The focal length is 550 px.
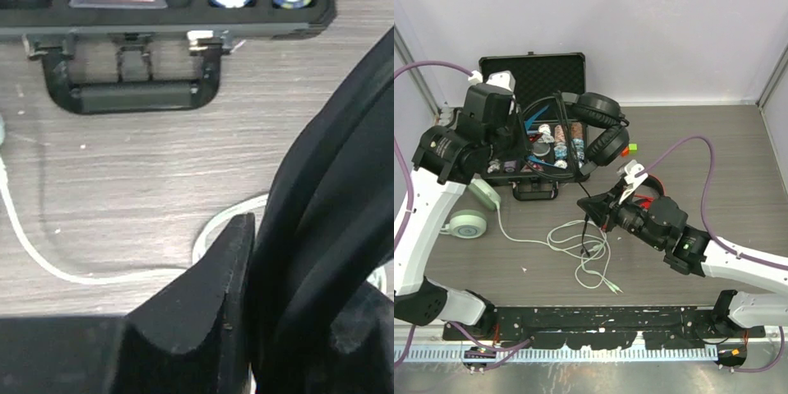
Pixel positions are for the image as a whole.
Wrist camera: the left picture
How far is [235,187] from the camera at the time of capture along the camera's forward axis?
495 mm

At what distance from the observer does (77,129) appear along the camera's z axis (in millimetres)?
481

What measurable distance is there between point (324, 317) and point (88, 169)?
0.421 metres

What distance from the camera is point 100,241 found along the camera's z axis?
0.489m

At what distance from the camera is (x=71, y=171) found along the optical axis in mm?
483

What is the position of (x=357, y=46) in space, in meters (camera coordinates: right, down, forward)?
(0.151, -0.142, 0.496)

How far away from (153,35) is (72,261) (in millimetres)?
200

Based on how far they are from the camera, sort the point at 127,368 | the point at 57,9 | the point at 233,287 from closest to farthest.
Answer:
the point at 127,368 → the point at 233,287 → the point at 57,9

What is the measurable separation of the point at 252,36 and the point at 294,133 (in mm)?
96

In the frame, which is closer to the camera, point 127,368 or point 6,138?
point 127,368

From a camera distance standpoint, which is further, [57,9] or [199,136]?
[199,136]

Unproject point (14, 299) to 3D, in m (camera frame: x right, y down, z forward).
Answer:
(-0.146, 0.083, 0.486)

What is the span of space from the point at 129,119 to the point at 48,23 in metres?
0.102

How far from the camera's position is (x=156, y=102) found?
0.465 m

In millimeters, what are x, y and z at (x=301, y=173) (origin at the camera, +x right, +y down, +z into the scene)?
(18, -4, 94)

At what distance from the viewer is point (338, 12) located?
492 mm

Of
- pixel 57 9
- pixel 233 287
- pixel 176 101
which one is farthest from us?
pixel 176 101

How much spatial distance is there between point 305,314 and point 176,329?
2.0 centimetres

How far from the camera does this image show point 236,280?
3.72 inches

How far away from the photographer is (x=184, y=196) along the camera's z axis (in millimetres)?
492

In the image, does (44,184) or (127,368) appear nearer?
(127,368)

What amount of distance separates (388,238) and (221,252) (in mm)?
42

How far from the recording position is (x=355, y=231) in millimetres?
76
